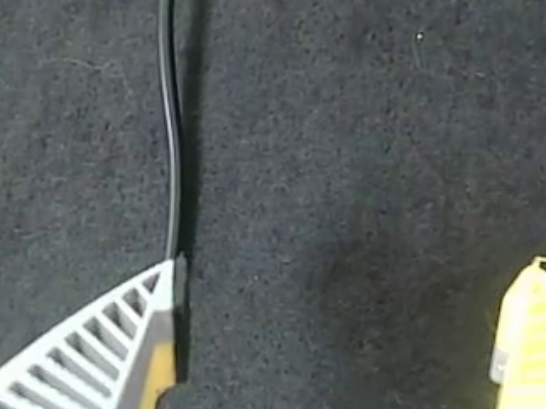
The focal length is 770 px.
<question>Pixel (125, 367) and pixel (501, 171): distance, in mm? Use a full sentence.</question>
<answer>The vector from pixel (125, 367) to pixel (501, 171) has a length of 88 mm.</answer>
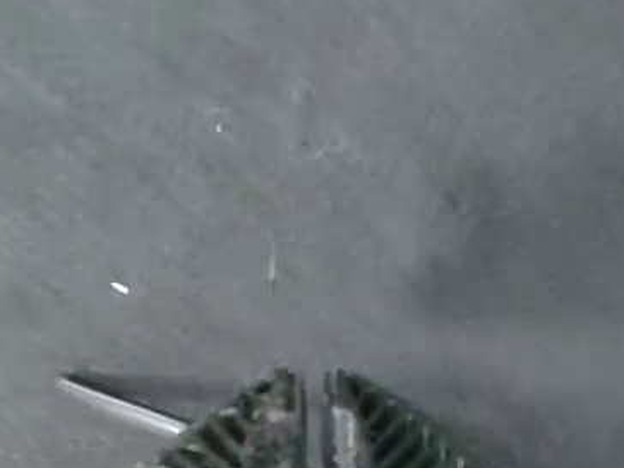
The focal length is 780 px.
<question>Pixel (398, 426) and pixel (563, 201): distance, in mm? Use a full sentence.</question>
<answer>The vector from pixel (398, 426) to pixel (563, 201) has a length of 49 mm.</answer>
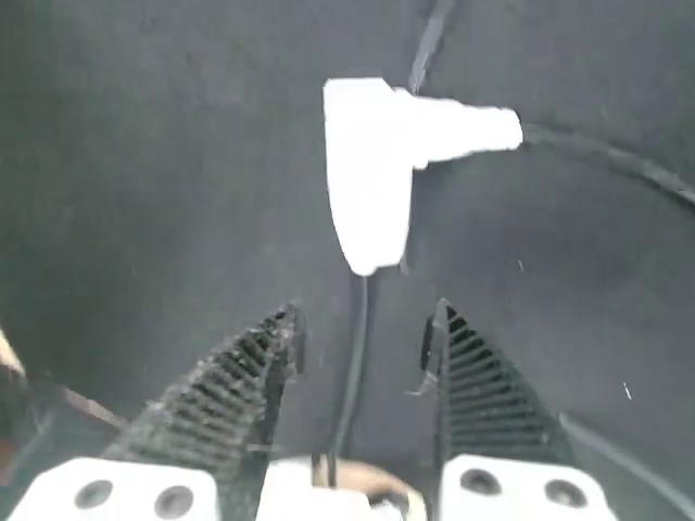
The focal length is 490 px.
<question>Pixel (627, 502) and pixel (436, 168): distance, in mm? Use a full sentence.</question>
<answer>The vector from pixel (627, 502) to pixel (436, 168) has a length of 195 mm.</answer>
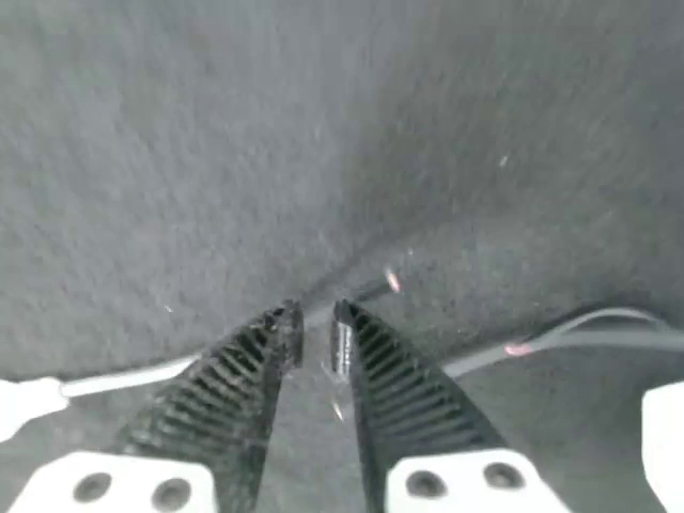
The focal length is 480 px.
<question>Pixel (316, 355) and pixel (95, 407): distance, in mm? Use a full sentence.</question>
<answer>The vector from pixel (316, 355) to pixel (95, 407) has a length of 84 mm.</answer>
